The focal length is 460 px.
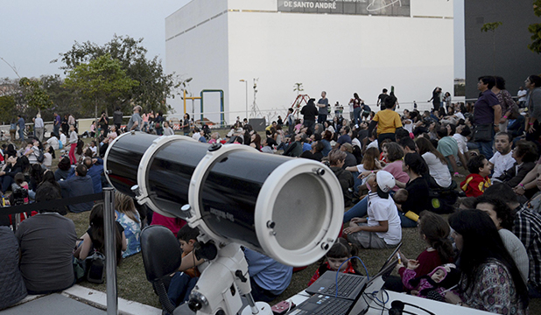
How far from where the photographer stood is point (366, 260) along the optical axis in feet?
16.0

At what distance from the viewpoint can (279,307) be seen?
7.61 feet

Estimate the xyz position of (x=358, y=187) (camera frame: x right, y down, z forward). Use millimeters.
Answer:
(1378, 473, 7262)

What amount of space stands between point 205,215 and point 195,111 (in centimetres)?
3691

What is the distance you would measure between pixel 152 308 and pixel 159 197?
94.9 inches

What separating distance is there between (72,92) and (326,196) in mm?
46323

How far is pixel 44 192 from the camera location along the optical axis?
15.6ft

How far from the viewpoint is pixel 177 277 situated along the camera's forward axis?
366 cm

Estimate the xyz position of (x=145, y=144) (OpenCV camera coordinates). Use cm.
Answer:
(-57, -6, 212)

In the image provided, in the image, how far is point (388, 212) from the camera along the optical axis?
5.05 metres

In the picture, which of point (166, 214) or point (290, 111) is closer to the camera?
point (166, 214)

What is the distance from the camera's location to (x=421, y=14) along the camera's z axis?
36906 mm

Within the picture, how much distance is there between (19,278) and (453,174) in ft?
24.3

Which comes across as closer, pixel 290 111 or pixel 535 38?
pixel 535 38

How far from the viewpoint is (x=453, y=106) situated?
64.7ft

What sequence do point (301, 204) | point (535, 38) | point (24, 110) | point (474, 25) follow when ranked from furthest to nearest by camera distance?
point (24, 110), point (474, 25), point (535, 38), point (301, 204)

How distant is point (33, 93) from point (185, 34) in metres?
18.6

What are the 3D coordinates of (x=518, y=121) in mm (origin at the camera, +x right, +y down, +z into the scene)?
(5024, -735, 9383)

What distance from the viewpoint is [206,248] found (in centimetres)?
170

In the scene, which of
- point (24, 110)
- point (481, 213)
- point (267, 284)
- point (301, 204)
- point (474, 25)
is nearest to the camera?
point (301, 204)

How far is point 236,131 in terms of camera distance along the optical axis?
15.4 m

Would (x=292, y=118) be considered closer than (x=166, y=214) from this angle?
No

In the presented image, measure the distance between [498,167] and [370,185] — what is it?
2.68m
